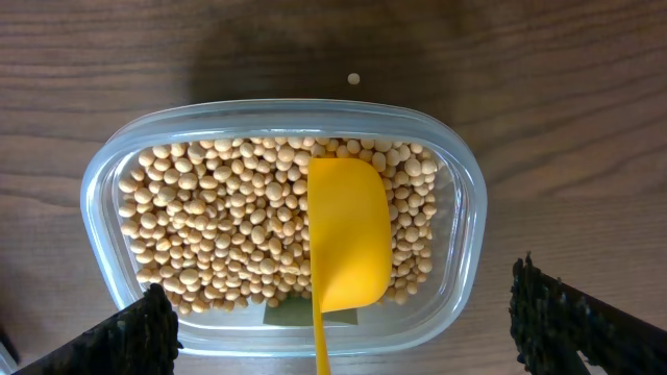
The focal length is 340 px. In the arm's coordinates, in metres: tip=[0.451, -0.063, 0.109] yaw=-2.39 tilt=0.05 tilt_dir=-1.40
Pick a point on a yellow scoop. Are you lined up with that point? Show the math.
Yellow scoop: at (347, 234)
Going straight down, the gripper lands at: (327, 238)
Gap right in the image ≈ 0.007 m
Gap up in the image ≈ 0.000 m
Image right, in the arm's axes = (cos(yaw), sin(yaw)) = (cos(-2.39), sin(-2.39)) = (-0.731, -0.683)
Image up, in the arm's axes = (-sin(yaw), cos(yaw)) = (0.683, -0.731)
Move = gap right × image right + gap up × image up = 0.007 × (-0.731, -0.683) + 0.000 × (0.683, -0.731) = (-0.005, -0.005) m
Target = tip + move = (0.451, -0.063) + (-0.005, -0.005) = (0.446, -0.068) m
Distance to move = √((-0.005)² + (-0.005)²) = 0.007 m
Lined up (within 0.02 m)? 0.007 < 0.02, so yes
